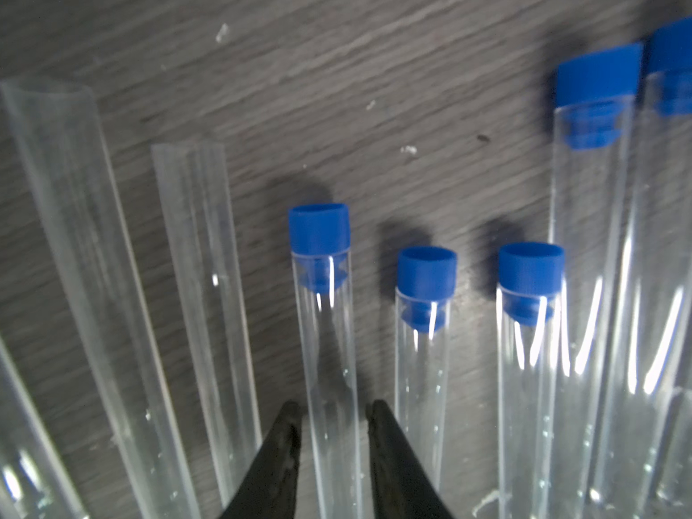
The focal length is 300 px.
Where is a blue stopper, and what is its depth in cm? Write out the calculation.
Location: (599, 76)
Opposite edges: (593, 53), (614, 141)
Span in pixels = √((614 - 593)² + (141 - 53)²) = 90 px
Actual span ≈ 2.1 cm
Depth = focal length × actual span / span in pixels = 300 × 2.1 / 90 = 7.0 cm
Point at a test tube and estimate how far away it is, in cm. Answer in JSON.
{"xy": [19, 463], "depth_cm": 9.3}
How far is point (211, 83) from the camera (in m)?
0.07
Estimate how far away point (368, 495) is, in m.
0.11
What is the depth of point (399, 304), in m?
0.09
